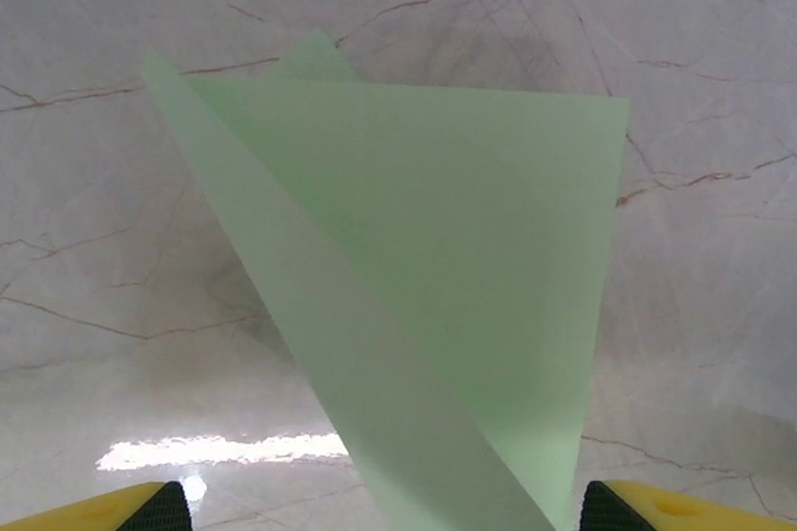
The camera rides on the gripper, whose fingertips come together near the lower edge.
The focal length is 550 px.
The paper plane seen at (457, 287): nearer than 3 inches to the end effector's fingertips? Yes.
